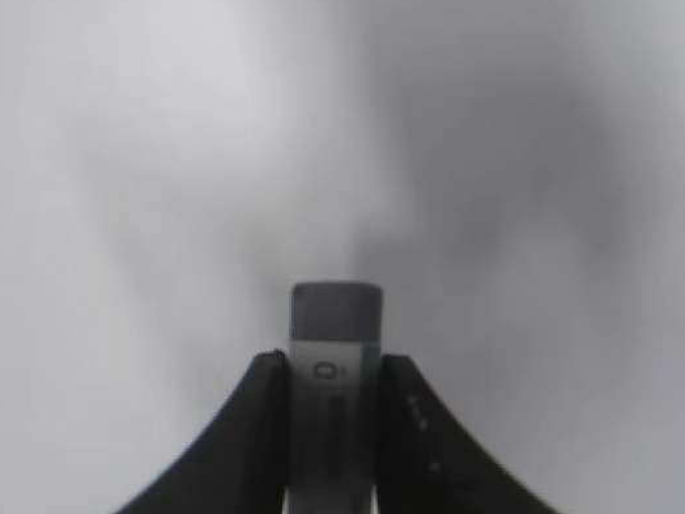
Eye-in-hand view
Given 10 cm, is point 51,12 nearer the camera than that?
no

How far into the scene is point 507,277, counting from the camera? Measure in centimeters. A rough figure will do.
The depth is 17 cm.

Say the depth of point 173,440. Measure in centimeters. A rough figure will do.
Close to 18 cm.

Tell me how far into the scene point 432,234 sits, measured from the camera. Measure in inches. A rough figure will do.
The camera is 6 in from point 432,234.

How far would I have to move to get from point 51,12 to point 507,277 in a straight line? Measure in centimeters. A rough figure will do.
I'd say 13 cm.

